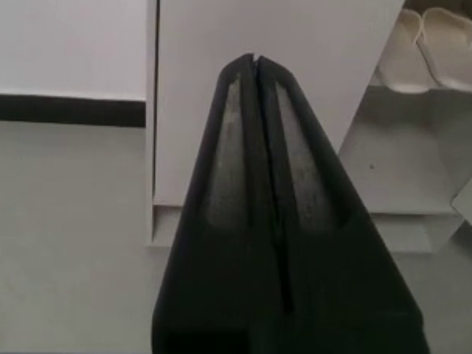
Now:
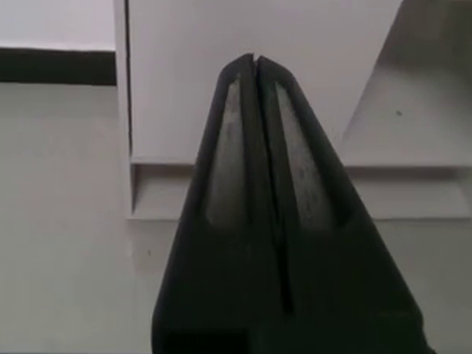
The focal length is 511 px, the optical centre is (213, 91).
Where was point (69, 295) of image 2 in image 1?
[100, 307]
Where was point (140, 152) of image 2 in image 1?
[162, 195]
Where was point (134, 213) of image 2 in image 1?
[153, 241]
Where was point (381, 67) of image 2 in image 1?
[360, 125]
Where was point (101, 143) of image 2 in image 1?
[126, 179]
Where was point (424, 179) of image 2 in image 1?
[395, 218]
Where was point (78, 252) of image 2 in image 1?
[107, 271]
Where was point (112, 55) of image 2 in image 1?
[137, 104]
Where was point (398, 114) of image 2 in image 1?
[371, 167]
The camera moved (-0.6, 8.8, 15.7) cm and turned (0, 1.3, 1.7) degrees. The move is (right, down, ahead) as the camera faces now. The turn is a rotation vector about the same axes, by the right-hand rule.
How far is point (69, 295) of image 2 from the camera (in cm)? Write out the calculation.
Match in image 1: (100, 307)
Lens distortion: small
Without the rotation = (100, 307) rotated by (0, -1.3, -1.7) degrees = (94, 312)
Disparity in x = 94 - 69 = 25 px
Pixels from centre = 94 - 213 = -119 px
Depth = (focal length · move right - pixels from centre · move ahead) / disparity = (511 · (-0.6) - (-119) · 15.7) / 25 = (-306.6 - (-1868.3)) / 25 = 1561.7 / 25 = 62.5 cm
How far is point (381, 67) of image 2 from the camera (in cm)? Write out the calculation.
Match in image 1: (360, 125)
Lens distortion: small
Without the rotation = (360, 125) rotated by (0, -1.3, -1.7) degrees = (348, 121)
Disparity in y = 121 - 67 = 54 px
Pixels from centre = 121 - 91 = 30 px
Depth = (focal length · move down - pixels from centre · move ahead) / disparity = (511 · 8.8 - 30 · 15.7) / 54 = (4496.8 - 471) / 54 = 4025.8 / 54 = 74.6 cm
